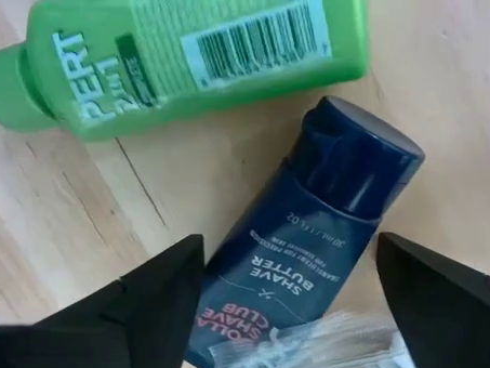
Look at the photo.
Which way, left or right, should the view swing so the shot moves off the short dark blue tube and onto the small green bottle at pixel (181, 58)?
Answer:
Left
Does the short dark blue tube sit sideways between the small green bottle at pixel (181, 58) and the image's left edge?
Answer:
No
